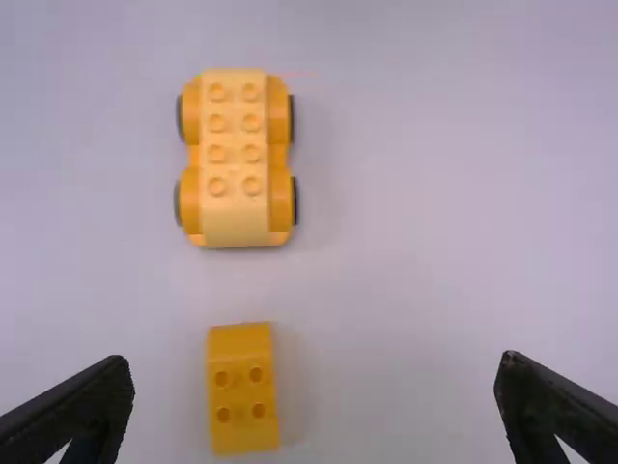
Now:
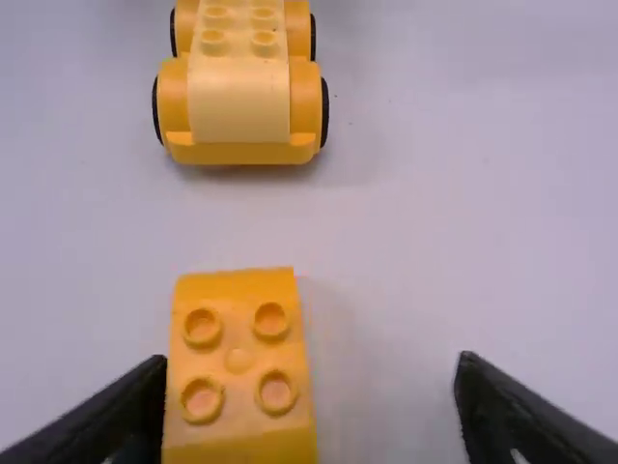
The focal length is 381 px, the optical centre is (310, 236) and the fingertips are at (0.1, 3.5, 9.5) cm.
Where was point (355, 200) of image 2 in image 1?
[317, 263]
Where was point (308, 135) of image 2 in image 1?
[282, 233]
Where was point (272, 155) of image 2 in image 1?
[258, 240]
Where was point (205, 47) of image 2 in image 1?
[211, 192]
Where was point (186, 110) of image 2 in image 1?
[200, 222]
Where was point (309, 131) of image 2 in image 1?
[282, 231]
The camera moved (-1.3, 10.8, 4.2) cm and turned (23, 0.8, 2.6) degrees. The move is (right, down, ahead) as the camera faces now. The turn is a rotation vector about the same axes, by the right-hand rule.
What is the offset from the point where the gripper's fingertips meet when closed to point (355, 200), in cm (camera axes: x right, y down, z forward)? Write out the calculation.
Match in image 1: (317, 263)
Lens distortion: small
Corrected for the turn = (317, 263) rotated by (-23, -0.8, -2.6) degrees = (317, 430)
Disparity in y = 430 − 200 = 230 px
Pixels from centre = 430 − 236 = 194 px
Depth = (focal length × move down − pixels from centre × move ahead) ÷ disparity = (381 × 10.8 − 194 × 4.2) ÷ 230 = (4114.8 − 814.8) ÷ 230 = 3300 ÷ 230 = 14.3 cm
Right of the camera = (x − centre x) × depth ÷ focal length = (355 − 310) × 14.3 ÷ 381 = 1.7 cm
Down from the camera = (y − centre y) × depth ÷ focal length = (200 − 236) × 14.3 ÷ 381 = -1.4 cm
From the fingertips = (right, down, depth) − fingertips = (1.7, -1.4, 14.3) − (0.1, 3.5, 9.5) = (1.6, -4.9, 4.8) cm
Is that point where the fingertips would close? no
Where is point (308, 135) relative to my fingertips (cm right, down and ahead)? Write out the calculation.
Match in image 1: (282, 233)
Lens distortion: small
Corrected for the turn = (282, 233) rotated by (-23, -0.8, -2.6) degrees = (278, 396)
Disparity in y = 396 − 135 = 261 px
Pixels from centre = 396 − 236 = 160 px
Depth = (focal length × move down − pixels from centre × move ahead) ÷ disparity = (381 × 10.8 − 160 × 4.2) ÷ 261 = (4114.8 − 672) ÷ 261 = 3442.8 ÷ 261 = 13.2 cm
Right of the camera = (x − centre x) × depth ÷ focal length = (308 − 310) × 13.2 ÷ 381 = -0.1 cm
Down from the camera = (y − centre y) × depth ÷ focal length = (135 − 236) × 13.2 ÷ 381 = -3.5 cm
From the fingertips = (right, down, depth) − fingertips = (-0.1, -3.5, 13.2) − (0.1, 3.5, 9.5) = (-0.2, -7.0, 3.7) cm
Is that point where the fingertips would close? no
